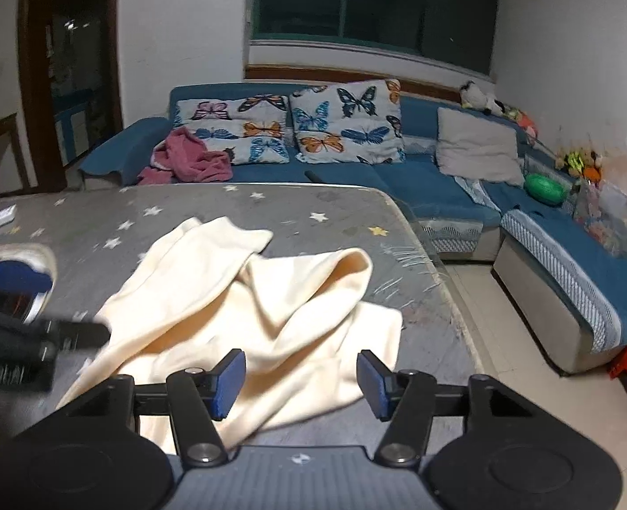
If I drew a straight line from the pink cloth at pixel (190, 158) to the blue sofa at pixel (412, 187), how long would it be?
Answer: 1.04 meters
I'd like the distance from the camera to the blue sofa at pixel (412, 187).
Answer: 1.51 meters
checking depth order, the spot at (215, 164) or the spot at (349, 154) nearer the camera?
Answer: the spot at (215, 164)
